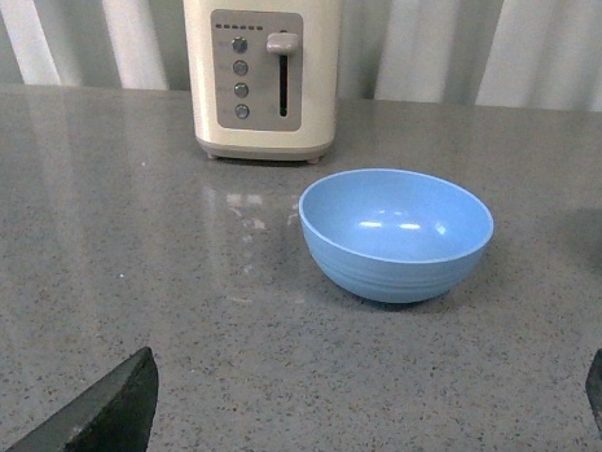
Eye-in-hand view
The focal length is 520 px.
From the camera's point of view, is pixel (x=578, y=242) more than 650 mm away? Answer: No
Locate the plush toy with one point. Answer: Not visible
